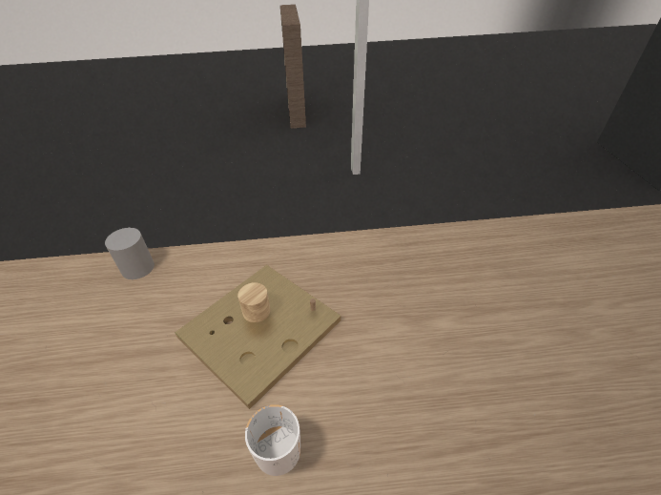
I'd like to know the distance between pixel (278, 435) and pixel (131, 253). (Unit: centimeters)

31

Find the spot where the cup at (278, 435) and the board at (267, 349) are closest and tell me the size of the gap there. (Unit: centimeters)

3

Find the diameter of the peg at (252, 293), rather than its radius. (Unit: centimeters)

4

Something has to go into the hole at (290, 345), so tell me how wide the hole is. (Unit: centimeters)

2

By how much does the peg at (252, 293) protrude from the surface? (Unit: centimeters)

3

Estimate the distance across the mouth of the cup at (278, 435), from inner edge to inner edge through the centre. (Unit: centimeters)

5

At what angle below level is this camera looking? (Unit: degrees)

43

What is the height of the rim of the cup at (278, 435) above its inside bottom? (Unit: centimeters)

4

